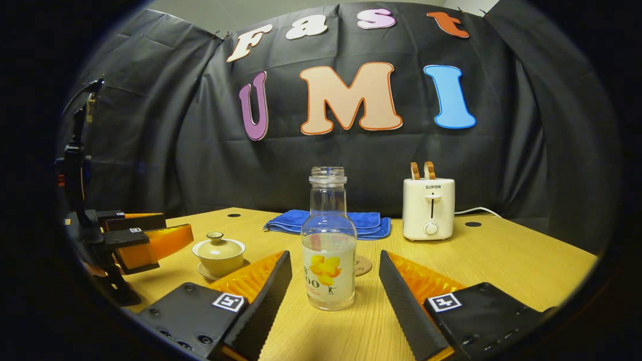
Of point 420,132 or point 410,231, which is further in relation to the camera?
point 420,132

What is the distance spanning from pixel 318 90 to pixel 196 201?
36.79 inches

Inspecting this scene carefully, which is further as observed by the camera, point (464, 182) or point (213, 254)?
point (464, 182)

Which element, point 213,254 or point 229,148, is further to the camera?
point 229,148

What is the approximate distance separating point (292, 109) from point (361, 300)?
28.37 inches

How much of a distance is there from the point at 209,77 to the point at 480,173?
1491 mm

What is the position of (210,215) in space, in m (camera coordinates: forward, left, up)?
(0.679, 0.464, -0.167)

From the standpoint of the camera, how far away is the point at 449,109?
1.641 ft

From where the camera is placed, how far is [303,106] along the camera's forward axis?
67.6 centimetres

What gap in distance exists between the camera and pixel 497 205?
18.10 inches

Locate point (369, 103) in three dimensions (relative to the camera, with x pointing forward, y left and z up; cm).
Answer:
(59.5, -16.4, 30.5)

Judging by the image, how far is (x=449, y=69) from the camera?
0.469 m

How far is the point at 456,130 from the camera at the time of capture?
0.503 metres

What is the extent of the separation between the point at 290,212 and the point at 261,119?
444 millimetres

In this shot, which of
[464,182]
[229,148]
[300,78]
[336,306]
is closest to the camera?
[336,306]

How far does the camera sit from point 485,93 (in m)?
0.429

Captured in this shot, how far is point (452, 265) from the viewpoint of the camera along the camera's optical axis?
0.245 m

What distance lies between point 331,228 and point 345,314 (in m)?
0.140

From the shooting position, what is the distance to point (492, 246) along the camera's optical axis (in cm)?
25.9

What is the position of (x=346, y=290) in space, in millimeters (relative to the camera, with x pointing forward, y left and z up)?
(182, -25, -144)

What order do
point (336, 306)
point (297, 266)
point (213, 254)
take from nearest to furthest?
point (336, 306) → point (213, 254) → point (297, 266)

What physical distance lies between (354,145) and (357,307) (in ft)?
1.820

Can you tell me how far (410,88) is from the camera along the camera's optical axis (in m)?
0.540
